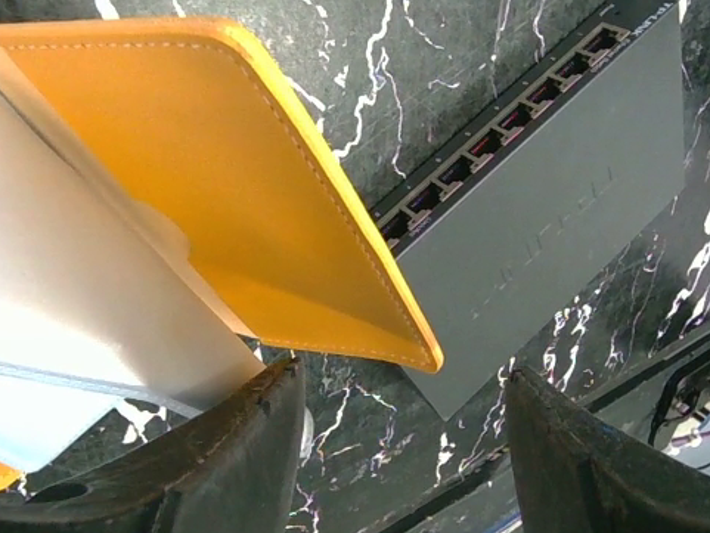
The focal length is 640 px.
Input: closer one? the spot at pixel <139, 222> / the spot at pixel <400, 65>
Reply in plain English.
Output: Comparing the spot at pixel <139, 222> and the spot at pixel <400, 65>, the smaller distance from the camera belongs to the spot at pixel <139, 222>.
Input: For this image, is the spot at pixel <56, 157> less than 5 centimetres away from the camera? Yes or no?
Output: no
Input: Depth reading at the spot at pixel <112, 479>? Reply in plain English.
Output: The estimated depth of the spot at pixel <112, 479> from the camera is 8.2 centimetres.
